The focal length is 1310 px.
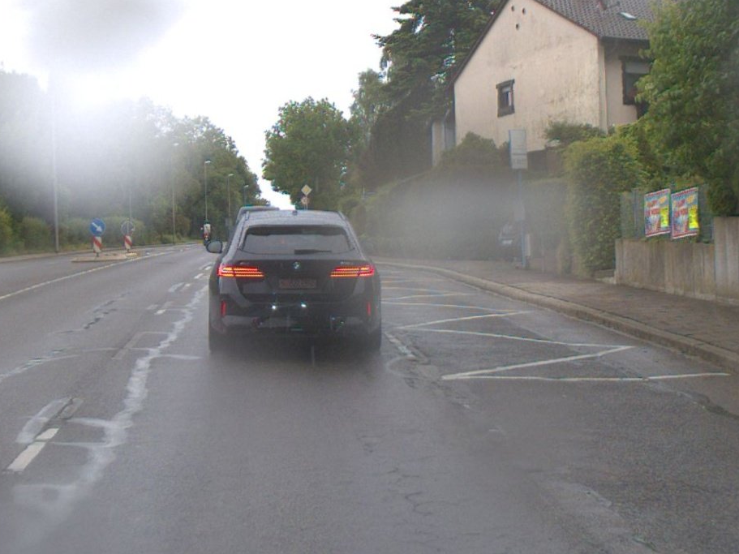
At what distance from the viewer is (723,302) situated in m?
18.8

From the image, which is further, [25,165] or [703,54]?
[25,165]

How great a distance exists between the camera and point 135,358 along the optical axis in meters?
13.4

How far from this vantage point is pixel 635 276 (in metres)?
24.1

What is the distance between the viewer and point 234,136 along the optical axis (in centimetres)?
1312

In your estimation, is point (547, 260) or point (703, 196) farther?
point (547, 260)

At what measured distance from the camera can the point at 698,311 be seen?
17.7m

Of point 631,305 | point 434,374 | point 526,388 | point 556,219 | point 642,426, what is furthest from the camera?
point 556,219

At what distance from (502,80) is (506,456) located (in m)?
42.7

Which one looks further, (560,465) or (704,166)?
(704,166)

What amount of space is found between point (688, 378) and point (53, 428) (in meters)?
5.86

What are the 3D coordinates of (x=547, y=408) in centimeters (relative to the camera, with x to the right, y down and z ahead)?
(134, 94, 1008)

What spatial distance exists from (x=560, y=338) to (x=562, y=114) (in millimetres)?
31461

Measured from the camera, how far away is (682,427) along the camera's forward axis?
9.13 meters

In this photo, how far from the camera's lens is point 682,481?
7.33 m

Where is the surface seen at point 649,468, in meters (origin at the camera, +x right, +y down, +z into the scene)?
(1.60, 1.04, 7.68)

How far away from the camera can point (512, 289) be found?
25477mm

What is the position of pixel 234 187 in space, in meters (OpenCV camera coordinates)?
(-1.36, -0.85, 13.11)

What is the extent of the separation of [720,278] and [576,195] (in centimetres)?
764

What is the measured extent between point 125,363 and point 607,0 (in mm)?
40021

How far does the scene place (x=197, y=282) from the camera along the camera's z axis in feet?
43.0

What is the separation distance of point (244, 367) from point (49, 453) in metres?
4.95

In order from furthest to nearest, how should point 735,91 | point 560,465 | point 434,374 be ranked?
point 735,91 → point 434,374 → point 560,465
